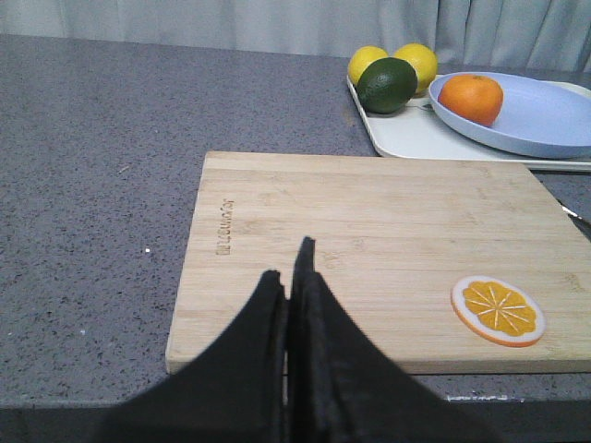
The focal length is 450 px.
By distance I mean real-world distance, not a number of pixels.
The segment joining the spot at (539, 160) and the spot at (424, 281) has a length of 28.7 cm.
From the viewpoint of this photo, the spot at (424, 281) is 32.0 cm away.
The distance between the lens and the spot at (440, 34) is 77.7 cm.
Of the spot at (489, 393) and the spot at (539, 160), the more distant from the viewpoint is the spot at (539, 160).
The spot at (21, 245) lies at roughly 34.2 cm from the camera.
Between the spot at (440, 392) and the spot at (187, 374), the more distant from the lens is the spot at (440, 392).
